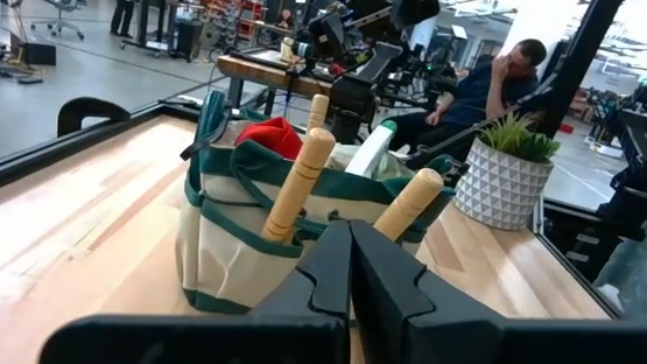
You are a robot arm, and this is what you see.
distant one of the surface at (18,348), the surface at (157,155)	the surface at (157,155)
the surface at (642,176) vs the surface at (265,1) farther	the surface at (265,1)
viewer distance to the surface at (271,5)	161.6 in
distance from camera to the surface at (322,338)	1.4 in
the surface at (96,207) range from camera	15.3 in
